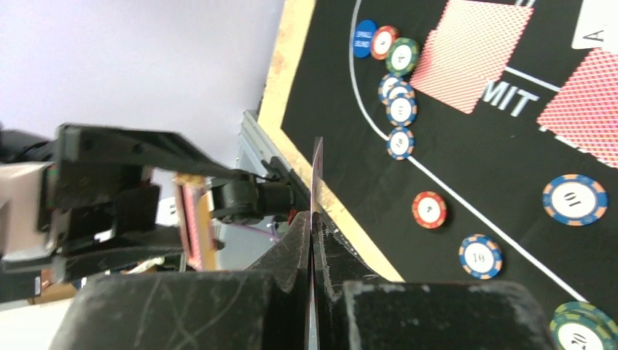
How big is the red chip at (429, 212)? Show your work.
Real size ≈ 4.0 cm
Edge pixels: (429, 191), (429, 228)
Size in pixels = 228 - 191 = 37 px
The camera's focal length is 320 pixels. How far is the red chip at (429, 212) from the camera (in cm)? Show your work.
Distance = focal length · real size / size in pixels = 320 · 4.0 / 37 = 34.6 cm
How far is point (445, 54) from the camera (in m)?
0.331
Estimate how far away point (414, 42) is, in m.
0.343
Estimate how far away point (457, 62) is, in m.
0.320
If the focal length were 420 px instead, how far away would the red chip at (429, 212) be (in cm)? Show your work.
Distance = focal length · real size / size in pixels = 420 · 4.0 / 37 = 45.4 cm
